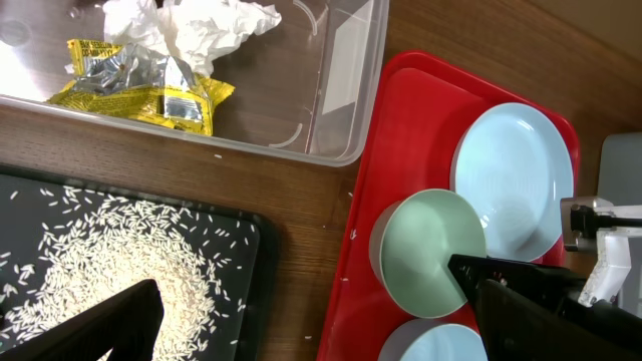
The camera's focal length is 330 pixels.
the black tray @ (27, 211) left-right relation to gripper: left
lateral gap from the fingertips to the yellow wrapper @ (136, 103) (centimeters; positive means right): -13.4
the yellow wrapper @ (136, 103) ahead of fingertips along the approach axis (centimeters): 16.6
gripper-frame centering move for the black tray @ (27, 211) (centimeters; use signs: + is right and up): (-21.5, -5.1)
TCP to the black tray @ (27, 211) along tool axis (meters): 0.131
